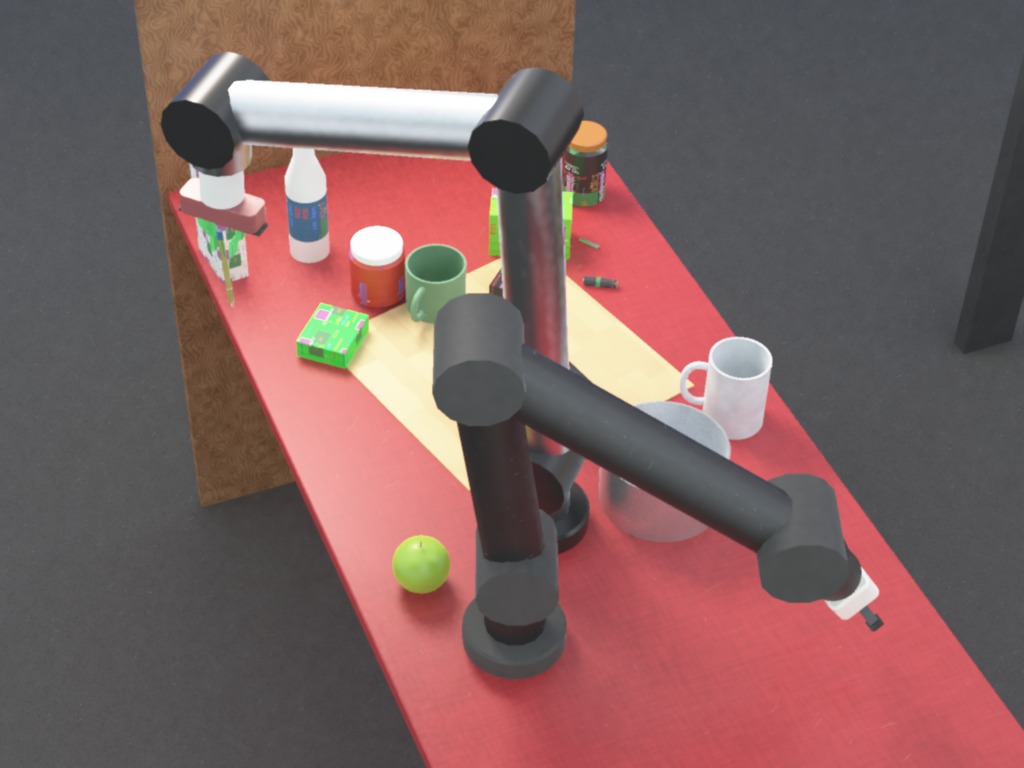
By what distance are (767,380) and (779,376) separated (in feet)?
3.98

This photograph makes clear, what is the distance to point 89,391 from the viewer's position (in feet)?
12.36

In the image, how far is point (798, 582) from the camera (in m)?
2.14

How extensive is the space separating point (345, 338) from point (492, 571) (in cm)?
61.6

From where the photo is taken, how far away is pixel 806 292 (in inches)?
158.41

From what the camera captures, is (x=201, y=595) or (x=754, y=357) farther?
(x=201, y=595)

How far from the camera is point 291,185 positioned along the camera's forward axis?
2849 millimetres

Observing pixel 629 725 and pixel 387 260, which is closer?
pixel 629 725

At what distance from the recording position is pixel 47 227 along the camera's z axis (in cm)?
412.2

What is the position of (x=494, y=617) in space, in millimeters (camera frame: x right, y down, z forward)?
(-21, 278, 2315)

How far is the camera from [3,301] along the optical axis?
395.0 cm

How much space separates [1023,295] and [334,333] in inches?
65.01

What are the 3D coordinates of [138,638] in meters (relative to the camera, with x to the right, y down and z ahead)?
(-0.639, 0.436, 3.334)

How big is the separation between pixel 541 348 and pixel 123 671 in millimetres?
1300

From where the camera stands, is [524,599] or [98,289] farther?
[98,289]

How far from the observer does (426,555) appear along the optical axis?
96.01 inches

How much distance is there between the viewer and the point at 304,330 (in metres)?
2.78
